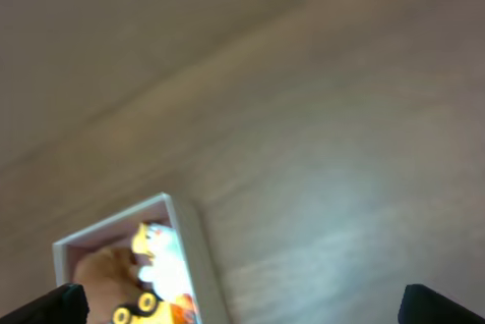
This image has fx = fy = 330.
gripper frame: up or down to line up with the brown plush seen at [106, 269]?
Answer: down
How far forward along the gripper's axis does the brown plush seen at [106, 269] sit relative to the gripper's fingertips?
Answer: 11.5 in
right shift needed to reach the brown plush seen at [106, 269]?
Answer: no
